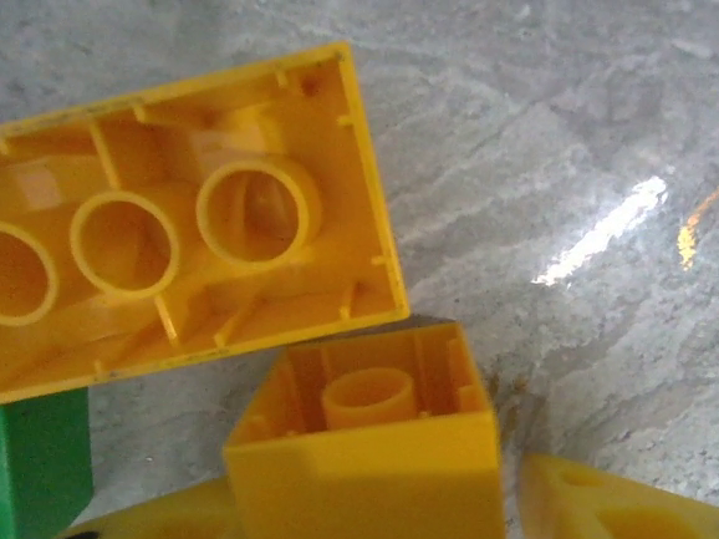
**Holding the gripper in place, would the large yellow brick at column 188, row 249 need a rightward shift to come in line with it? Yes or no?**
yes

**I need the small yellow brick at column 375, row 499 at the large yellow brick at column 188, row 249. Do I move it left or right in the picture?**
left

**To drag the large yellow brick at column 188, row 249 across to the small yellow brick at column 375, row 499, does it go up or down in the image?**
down

